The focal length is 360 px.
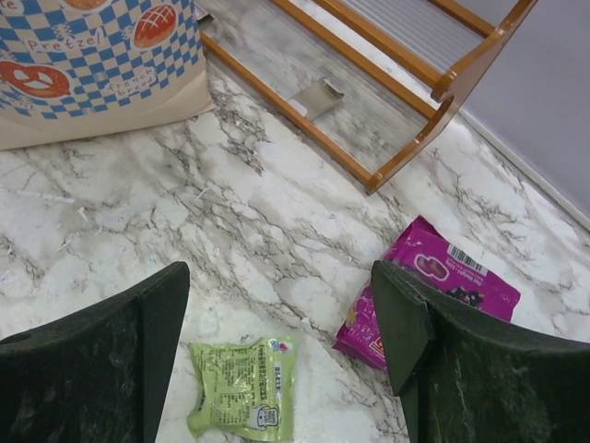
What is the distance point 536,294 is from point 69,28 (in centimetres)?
54.9

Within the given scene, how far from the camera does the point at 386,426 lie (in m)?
0.347

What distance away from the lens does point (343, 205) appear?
460 millimetres

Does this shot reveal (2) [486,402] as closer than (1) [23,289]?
Yes

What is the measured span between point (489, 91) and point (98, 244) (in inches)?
22.67

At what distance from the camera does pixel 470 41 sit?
42.7 cm

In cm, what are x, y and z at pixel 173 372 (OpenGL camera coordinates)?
(-11.7, -14.1, -34.2)

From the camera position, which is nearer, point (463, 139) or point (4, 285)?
point (4, 285)

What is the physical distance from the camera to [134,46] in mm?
318

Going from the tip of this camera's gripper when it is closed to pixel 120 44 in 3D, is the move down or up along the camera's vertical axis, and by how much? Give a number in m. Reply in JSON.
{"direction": "up", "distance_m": 0.171}

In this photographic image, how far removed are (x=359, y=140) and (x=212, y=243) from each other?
0.835 feet

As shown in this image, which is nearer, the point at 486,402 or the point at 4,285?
the point at 486,402

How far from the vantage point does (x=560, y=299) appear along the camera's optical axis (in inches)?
17.44

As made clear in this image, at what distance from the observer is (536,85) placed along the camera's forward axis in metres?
0.493

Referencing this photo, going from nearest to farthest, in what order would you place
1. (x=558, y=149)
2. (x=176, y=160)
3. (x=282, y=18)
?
(x=176, y=160) < (x=558, y=149) < (x=282, y=18)

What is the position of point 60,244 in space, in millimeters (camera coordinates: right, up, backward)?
(-252, -22, -383)

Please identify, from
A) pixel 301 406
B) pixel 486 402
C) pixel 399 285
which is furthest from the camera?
pixel 301 406

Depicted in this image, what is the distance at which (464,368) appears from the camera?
7.2cm

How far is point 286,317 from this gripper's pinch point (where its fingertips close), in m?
0.247

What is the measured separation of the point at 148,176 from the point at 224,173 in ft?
0.296

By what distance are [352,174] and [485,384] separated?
431 mm

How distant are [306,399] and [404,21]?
44.7 cm

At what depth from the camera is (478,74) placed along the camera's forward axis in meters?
0.422

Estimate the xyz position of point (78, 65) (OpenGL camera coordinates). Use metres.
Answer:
(-0.185, 0.134, -0.305)

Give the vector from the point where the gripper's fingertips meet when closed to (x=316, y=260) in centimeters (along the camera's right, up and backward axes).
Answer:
(3.0, -2.5, -27.0)

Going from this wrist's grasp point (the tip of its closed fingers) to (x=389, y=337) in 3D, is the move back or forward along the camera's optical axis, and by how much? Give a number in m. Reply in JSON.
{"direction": "back", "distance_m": 0.025}

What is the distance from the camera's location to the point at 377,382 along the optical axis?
365 mm
